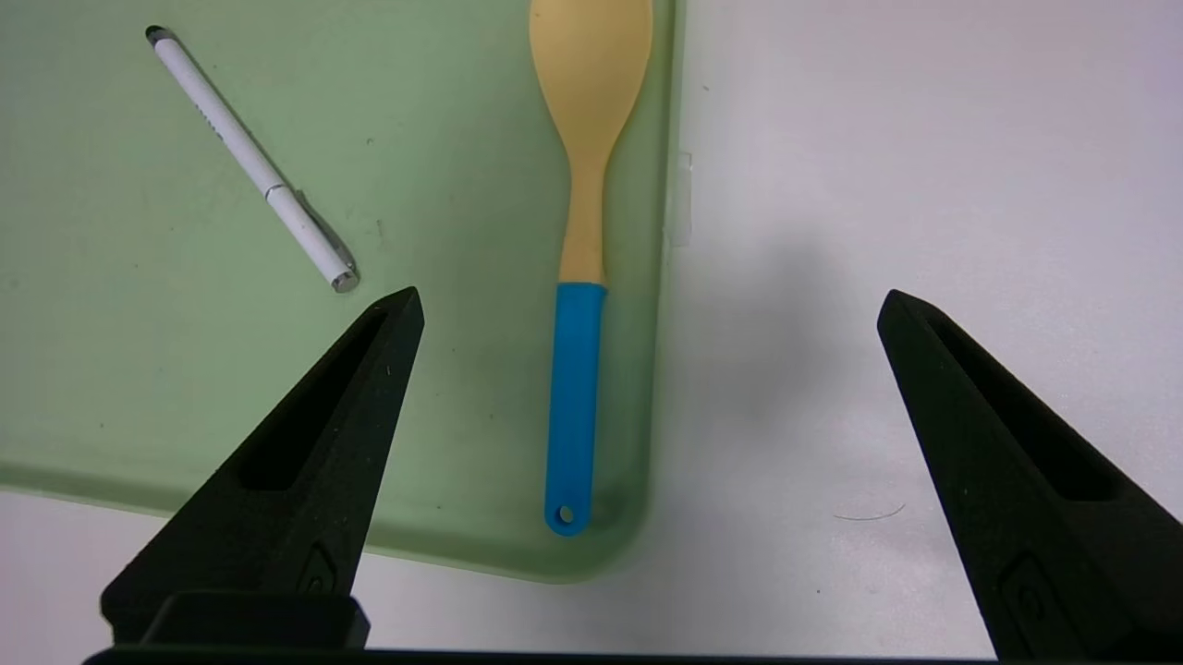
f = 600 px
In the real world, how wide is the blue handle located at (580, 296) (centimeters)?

about 1.4 centimeters

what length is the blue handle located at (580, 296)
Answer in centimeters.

about 7.7 centimeters

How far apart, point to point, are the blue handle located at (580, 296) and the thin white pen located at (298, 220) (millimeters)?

about 113 millimeters

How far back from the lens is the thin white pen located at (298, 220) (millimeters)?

about 218 millimeters

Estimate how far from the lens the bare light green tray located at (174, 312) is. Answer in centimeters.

about 24.1 centimeters

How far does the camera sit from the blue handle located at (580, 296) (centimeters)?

about 18.7 centimeters

